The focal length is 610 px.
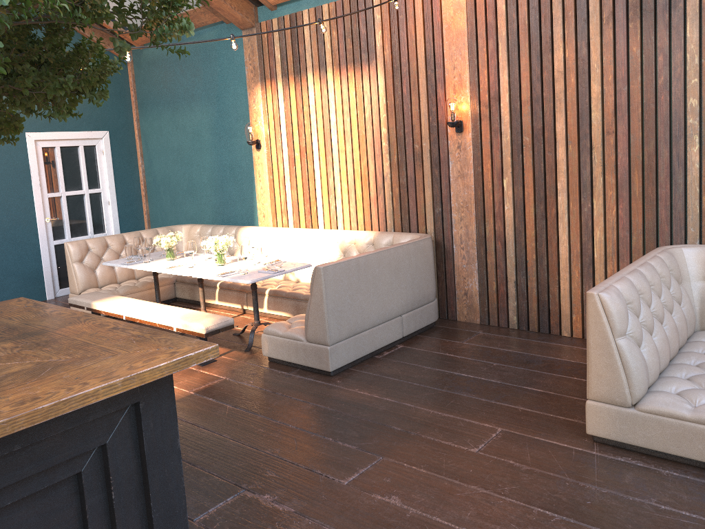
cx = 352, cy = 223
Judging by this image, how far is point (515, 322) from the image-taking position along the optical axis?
547cm

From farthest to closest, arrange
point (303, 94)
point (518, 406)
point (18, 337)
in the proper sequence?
point (303, 94) → point (518, 406) → point (18, 337)

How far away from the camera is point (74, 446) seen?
2.06 m

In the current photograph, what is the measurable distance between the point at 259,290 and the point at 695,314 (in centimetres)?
406

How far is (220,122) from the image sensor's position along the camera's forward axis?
7823mm

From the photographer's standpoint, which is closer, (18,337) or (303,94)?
(18,337)

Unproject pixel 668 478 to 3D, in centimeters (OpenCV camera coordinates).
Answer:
(155, 124, 298)

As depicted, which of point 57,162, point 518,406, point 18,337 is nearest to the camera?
point 18,337

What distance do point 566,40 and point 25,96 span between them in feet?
12.8

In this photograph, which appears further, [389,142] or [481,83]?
[389,142]

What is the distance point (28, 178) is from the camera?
311 inches

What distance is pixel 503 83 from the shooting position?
5240 mm

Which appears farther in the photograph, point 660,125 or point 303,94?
point 303,94

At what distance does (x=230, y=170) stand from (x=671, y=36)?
17.0 ft

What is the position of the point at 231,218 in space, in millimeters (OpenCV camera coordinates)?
(-1575, -70, 7939)

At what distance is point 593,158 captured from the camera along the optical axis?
4.84 meters

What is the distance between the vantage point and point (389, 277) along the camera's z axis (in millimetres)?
5127

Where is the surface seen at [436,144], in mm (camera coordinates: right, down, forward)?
(790, -746, 5750)

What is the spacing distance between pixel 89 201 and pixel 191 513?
654 cm

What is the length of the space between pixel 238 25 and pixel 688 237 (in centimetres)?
526

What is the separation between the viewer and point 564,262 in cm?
511

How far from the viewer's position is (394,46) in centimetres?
590

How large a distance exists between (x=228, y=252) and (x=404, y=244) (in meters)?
3.00
